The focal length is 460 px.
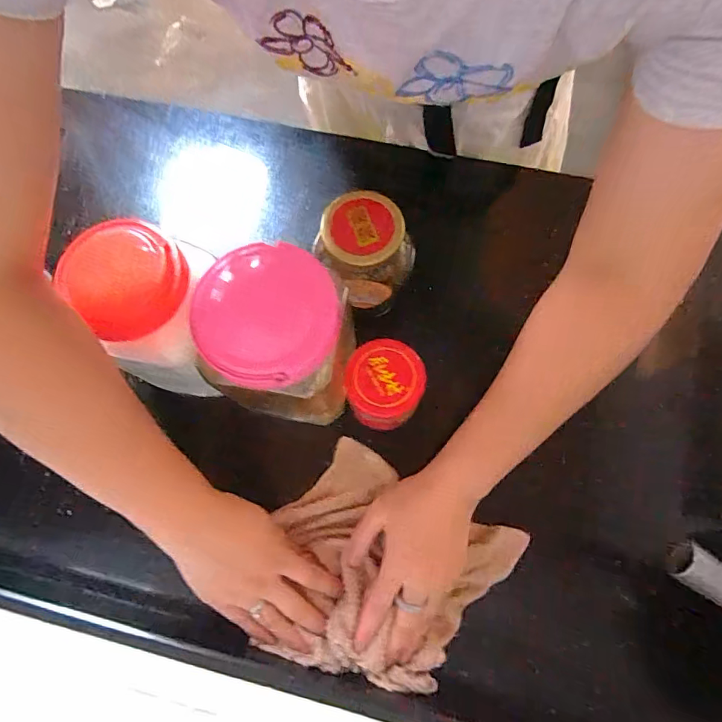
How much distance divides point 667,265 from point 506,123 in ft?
1.070

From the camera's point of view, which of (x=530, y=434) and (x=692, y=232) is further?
(x=530, y=434)

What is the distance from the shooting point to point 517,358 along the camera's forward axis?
384 mm

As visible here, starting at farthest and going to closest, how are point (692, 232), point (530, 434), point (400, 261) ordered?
1. point (400, 261)
2. point (530, 434)
3. point (692, 232)

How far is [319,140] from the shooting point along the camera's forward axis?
58.6 cm

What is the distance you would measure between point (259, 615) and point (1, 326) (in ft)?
0.968

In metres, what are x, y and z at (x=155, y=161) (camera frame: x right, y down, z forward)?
(-0.268, -0.261, 0.601)

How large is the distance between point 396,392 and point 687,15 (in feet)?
0.923

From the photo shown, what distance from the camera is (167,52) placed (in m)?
1.614

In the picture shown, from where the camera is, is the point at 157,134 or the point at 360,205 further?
the point at 157,134

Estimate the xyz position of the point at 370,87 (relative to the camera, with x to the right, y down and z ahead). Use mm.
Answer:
(6, -183, 309)

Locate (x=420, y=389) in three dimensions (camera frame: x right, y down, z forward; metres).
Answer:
(0.051, 0.024, 0.391)

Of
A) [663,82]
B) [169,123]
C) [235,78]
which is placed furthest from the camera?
[235,78]

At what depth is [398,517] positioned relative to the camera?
390 mm

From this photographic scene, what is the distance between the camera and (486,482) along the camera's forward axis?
0.383 meters

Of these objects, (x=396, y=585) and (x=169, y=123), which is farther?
(x=169, y=123)

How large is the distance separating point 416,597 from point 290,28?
0.424 m

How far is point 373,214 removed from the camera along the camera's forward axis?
402 millimetres

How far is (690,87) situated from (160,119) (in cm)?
58.2

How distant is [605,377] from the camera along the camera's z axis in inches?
13.95

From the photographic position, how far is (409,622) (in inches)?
15.35

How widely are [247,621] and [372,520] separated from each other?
135 mm

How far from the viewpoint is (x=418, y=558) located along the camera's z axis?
38.8cm
